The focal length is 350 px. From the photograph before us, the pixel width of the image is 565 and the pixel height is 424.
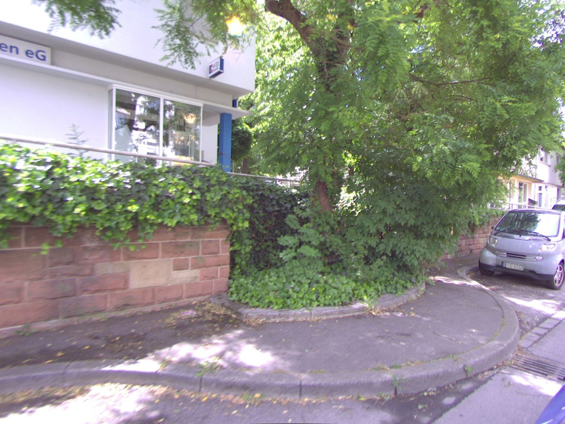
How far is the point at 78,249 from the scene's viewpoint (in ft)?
12.2

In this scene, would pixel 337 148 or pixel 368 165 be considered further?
pixel 368 165

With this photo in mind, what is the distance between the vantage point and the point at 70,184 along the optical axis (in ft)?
11.4

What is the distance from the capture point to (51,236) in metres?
3.56

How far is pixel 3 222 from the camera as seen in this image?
10.5 ft

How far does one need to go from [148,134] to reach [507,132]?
1165 cm

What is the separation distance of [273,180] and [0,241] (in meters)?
4.28

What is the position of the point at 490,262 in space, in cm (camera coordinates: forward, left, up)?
(748, -452, -106)

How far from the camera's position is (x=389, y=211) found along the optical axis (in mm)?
5010

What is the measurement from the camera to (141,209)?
387 cm

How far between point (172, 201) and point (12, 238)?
1498 mm

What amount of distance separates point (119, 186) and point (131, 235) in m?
0.57

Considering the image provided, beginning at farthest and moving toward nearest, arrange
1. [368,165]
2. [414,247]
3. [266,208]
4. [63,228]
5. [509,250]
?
[509,250] → [266,208] → [368,165] → [414,247] → [63,228]

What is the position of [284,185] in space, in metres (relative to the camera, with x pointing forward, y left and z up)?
(6.80, -0.05, 0.49)

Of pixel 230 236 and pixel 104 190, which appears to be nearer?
pixel 104 190

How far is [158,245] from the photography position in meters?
4.24

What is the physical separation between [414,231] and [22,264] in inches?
199

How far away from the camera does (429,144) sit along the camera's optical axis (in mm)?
4029

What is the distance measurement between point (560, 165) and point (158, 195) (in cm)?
3278

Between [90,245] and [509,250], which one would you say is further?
[509,250]

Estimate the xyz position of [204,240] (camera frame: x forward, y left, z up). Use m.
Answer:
(4.61, 1.00, -0.36)

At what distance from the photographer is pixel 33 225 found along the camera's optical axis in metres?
3.40

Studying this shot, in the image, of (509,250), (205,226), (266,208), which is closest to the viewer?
(205,226)
